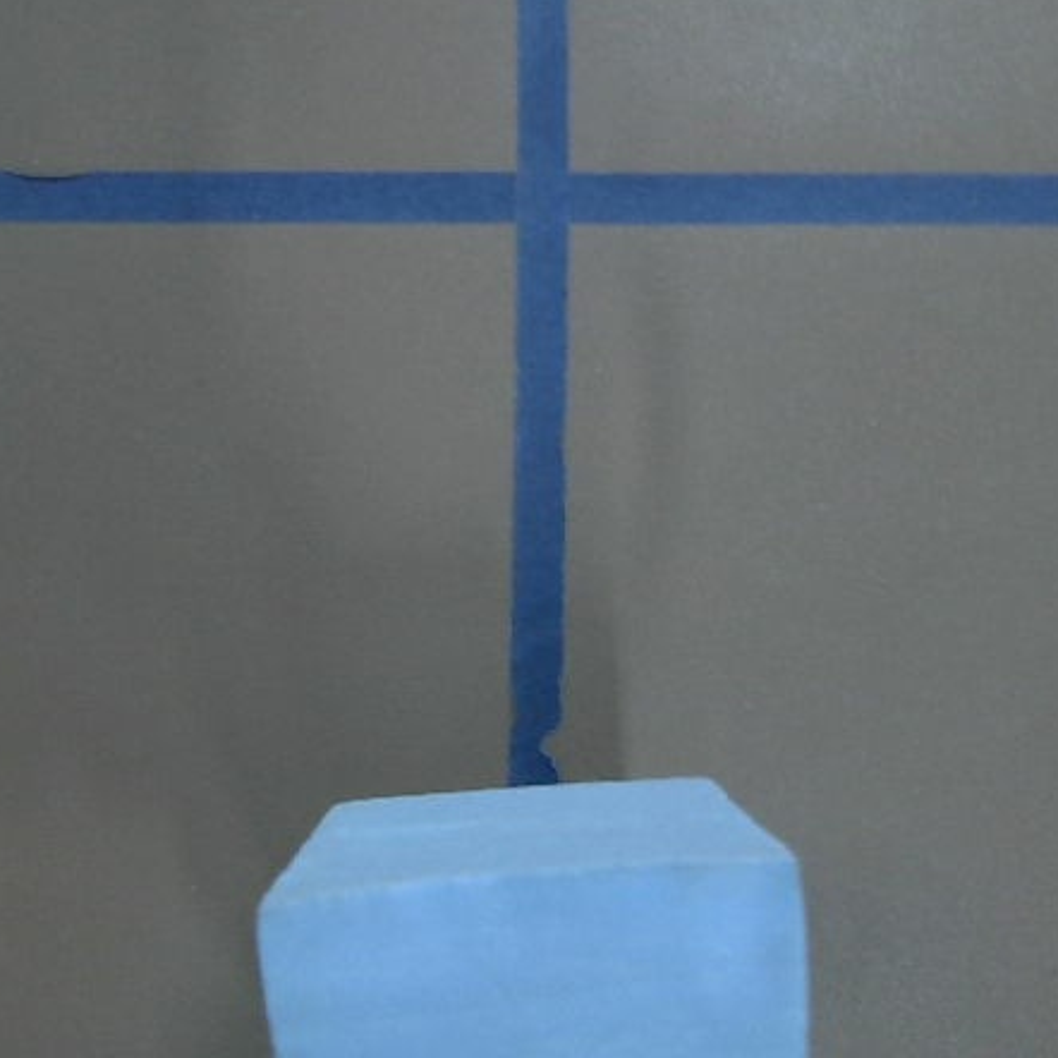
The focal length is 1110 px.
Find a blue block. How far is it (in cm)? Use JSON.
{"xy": [590, 920], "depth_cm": 13.4}
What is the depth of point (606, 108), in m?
0.212
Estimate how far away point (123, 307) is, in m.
0.212
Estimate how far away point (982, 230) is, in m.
0.209
